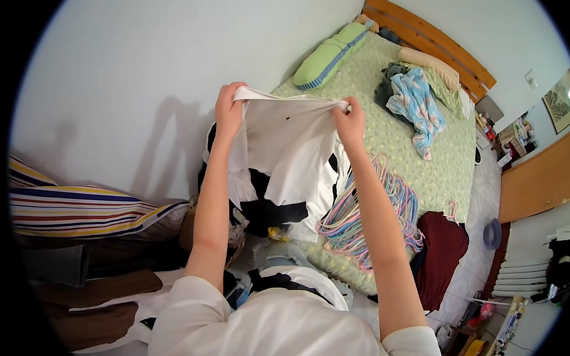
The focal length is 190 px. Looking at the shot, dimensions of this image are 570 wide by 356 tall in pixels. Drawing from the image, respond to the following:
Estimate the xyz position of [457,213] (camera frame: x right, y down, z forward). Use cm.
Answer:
(104.4, 22.9, 82.1)

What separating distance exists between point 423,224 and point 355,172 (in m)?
0.76

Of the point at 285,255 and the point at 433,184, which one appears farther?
the point at 433,184

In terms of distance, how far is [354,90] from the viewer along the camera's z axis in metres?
1.06

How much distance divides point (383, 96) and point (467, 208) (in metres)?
0.94

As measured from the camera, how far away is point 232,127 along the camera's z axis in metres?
0.35

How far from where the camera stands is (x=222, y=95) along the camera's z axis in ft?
1.15

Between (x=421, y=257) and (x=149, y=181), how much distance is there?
1260mm

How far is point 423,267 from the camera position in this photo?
70.3 cm

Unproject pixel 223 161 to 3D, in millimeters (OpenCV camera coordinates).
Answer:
(-117, -30, 354)

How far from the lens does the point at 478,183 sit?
57.84 inches

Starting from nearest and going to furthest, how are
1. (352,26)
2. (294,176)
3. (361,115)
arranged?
(361,115) < (294,176) < (352,26)

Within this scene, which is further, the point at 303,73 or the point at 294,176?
the point at 303,73

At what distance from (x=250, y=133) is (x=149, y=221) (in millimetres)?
442

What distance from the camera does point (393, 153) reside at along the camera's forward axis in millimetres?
931

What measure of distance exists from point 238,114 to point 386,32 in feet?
6.31

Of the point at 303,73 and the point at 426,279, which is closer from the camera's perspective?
the point at 426,279

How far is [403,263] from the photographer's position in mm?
253

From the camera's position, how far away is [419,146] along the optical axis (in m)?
0.92

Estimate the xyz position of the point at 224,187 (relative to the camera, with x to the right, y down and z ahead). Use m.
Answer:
(-0.117, 0.020, 0.366)

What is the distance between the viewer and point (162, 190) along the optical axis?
0.72 metres

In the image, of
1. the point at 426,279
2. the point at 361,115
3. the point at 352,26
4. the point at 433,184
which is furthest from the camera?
the point at 352,26

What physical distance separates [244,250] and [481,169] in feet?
9.32
